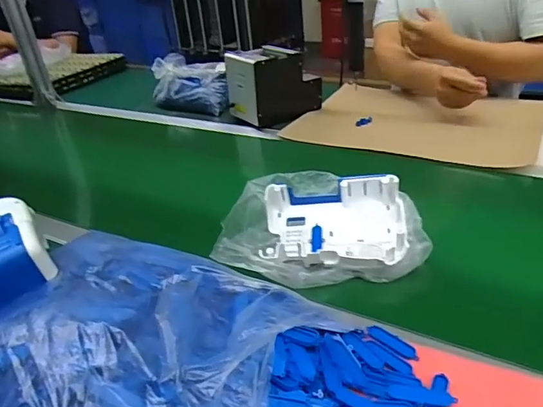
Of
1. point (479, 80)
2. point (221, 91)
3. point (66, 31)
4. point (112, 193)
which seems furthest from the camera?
point (66, 31)

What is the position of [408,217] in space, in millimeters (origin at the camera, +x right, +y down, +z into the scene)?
(185, 19, 629)

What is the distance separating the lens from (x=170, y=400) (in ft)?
1.29

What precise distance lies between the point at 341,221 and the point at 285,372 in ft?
0.93

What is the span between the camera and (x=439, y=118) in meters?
1.05

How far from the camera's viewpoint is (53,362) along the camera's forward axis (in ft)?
1.34

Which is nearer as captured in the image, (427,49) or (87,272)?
(87,272)

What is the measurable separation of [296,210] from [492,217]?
3.001ft

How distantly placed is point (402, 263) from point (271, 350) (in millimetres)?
214

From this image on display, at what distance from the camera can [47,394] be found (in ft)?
1.28

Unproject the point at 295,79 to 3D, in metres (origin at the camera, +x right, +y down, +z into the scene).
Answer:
(0.053, -0.274, 1.034)

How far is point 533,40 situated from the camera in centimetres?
103.6

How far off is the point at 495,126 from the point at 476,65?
0.538ft

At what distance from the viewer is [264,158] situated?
1100mm

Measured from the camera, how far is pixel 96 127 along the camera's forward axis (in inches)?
55.76

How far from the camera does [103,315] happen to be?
0.45 m

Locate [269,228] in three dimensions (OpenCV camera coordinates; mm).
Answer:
(-3, 37, 673)

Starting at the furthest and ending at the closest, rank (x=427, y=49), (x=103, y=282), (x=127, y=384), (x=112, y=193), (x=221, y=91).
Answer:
(x=112, y=193), (x=221, y=91), (x=427, y=49), (x=103, y=282), (x=127, y=384)

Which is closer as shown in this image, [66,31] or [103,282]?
[103,282]

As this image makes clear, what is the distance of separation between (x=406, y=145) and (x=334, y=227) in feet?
1.18

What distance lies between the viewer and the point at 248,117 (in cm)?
103.5

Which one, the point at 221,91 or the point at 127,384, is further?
the point at 221,91

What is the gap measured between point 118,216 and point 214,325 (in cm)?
125.1
